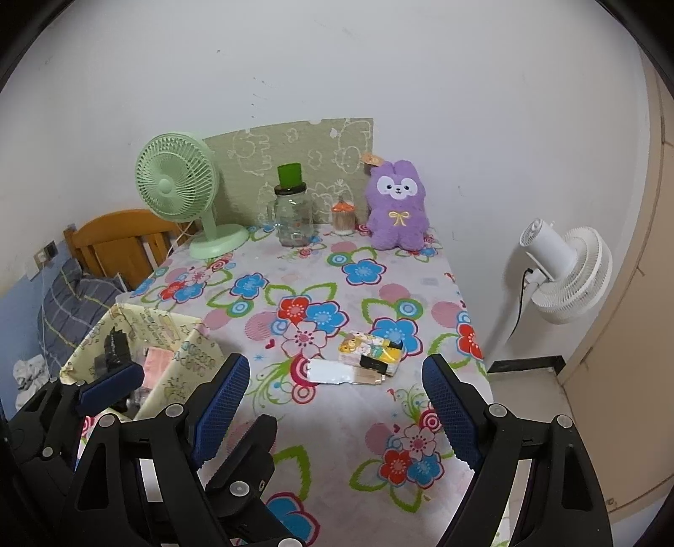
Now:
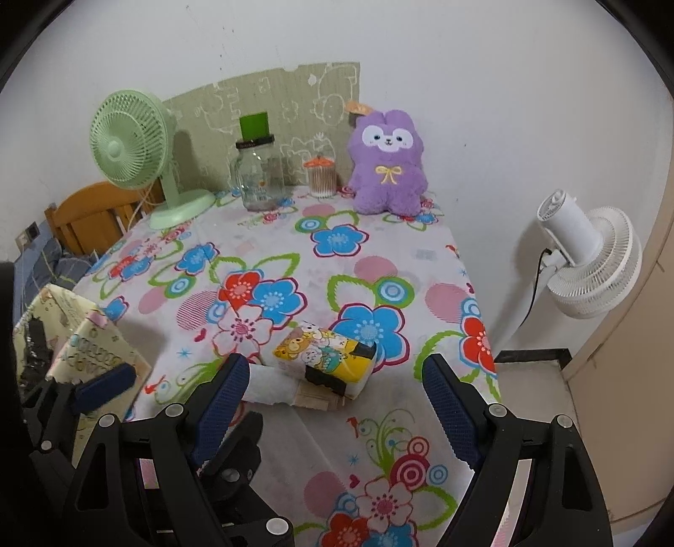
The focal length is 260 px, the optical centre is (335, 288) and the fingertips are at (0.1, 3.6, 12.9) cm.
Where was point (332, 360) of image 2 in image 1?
[378, 350]
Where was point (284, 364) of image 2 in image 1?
[345, 356]
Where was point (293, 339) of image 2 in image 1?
[350, 340]
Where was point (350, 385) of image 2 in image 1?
[390, 365]
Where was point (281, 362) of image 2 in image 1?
[343, 355]
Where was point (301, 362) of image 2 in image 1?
[358, 353]
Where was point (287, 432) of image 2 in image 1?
[349, 400]
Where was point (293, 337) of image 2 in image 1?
[349, 339]
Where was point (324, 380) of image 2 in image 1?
[373, 364]
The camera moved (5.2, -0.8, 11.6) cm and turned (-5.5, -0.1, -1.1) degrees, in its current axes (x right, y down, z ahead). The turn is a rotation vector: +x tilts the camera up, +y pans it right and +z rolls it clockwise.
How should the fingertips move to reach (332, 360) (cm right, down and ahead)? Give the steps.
Same point in image 1: (378, 350)
Lens distortion: small
With the camera's turn undone = (378, 350) rotated by (5.5, 0.1, 1.1) degrees = (377, 325)
Disparity in x = 377 - 332 = 45 px
Pixels from centre = 377 - 335 = 42 px
Depth = (focal length * move right - pixels from centre * move ahead) / disparity = (260 * 5.2 - 42 * 11.6) / 45 = (1352 - 487.2) / 45 = 864.8 / 45 = 19.2 cm
Right of the camera = (x - centre x) * depth / focal length = (332 - 335) * 19.2 / 260 = -0.2 cm
Down from the camera = (y - centre y) * depth / focal length = (360 - 288) * 19.2 / 260 = 5.3 cm
Offset = (right, down, depth) - fingertips = (-0.2, 5.3, 19.2) - (0.1, 3.6, 12.9) = (-0.3, 1.7, 6.3) cm
Between the fingers? no
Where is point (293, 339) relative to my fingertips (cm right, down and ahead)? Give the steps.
Same point in image 1: (350, 340)
Lens distortion: small
With the camera's turn undone = (350, 340) rotated by (5.5, 0.1, 1.1) degrees = (349, 315)
Disparity in x = 349 - 293 = 56 px
Pixels from centre = 349 - 335 = 14 px
Depth = (focal length * move right - pixels from centre * move ahead) / disparity = (260 * 5.2 - 14 * 11.6) / 56 = (1352 - 162.4) / 56 = 1189.6 / 56 = 21.2 cm
Right of the camera = (x - centre x) * depth / focal length = (293 - 335) * 21.2 / 260 = -3.4 cm
Down from the camera = (y - centre y) * depth / focal length = (339 - 288) * 21.2 / 260 = 4.2 cm
Offset = (right, down, depth) - fingertips = (-3.4, 4.2, 21.2) - (0.1, 3.6, 12.9) = (-3.5, 0.6, 8.3) cm
Between the fingers? no
